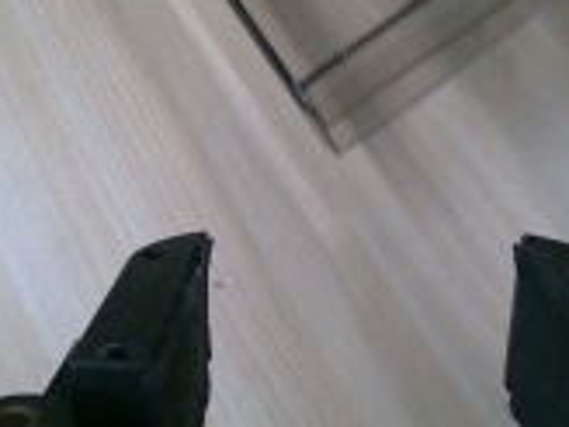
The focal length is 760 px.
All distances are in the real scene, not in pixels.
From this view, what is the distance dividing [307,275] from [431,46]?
0.199 feet

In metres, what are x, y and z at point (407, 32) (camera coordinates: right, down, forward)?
(0.023, -0.033, 0.139)

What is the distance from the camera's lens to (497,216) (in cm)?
18.0

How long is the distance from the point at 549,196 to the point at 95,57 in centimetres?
12.0

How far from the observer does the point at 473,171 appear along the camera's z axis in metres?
0.183

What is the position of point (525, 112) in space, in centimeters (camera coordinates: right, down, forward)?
(5.9, -2.5, 18.5)

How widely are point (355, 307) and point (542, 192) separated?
53 millimetres

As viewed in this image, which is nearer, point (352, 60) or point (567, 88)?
point (352, 60)

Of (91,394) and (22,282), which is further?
(22,282)

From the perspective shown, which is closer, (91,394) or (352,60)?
(91,394)

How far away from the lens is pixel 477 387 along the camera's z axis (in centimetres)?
17.3

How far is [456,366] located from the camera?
174 millimetres

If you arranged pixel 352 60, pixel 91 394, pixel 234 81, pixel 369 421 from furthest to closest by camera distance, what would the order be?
pixel 234 81 → pixel 369 421 → pixel 352 60 → pixel 91 394

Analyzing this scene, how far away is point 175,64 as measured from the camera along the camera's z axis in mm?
196

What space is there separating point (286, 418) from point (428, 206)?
0.199 ft

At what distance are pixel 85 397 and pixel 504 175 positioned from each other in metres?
0.136

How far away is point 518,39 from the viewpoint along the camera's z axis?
0.189 m

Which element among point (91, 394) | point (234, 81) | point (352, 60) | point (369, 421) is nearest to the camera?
point (91, 394)

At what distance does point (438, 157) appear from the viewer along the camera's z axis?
0.606 feet

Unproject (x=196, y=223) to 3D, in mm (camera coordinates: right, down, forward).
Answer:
(-22, 3, 187)

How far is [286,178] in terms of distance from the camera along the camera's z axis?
7.37 inches

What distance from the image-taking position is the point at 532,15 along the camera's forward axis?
0.621 feet

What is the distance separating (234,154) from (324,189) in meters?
0.024
